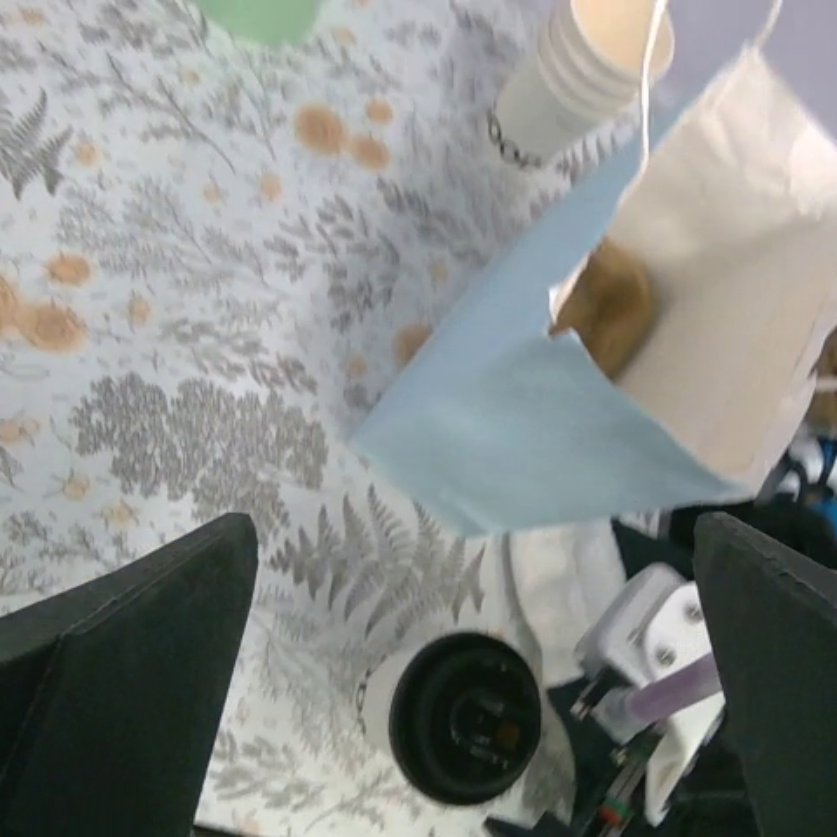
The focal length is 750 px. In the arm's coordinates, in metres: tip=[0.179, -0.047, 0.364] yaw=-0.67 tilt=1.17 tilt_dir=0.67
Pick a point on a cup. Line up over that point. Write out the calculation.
Cup: pixel (619, 349)
Going straight down, the gripper lands at: (205, 581)
Gap right in the image ≈ 0.256 m
Gap up in the image ≈ 0.165 m
Image right, in the arm's axes = (cos(yaw), sin(yaw)) = (cos(-0.67), sin(-0.67)) = (0.784, -0.621)
Image up, in the arm's axes = (-sin(yaw), cos(yaw)) = (0.621, 0.784)
Move = gap right × image right + gap up × image up = 0.256 × (0.784, -0.621) + 0.165 × (0.621, 0.784) = (0.303, -0.030) m
New position = tip + move = (0.179, -0.047) + (0.303, -0.030) = (0.482, -0.077) m
Length of the move = √(0.303² + (-0.030)²) = 0.304 m
Lined up before moving (within 0.02 m)? 0.304 ≥ 0.02, so no
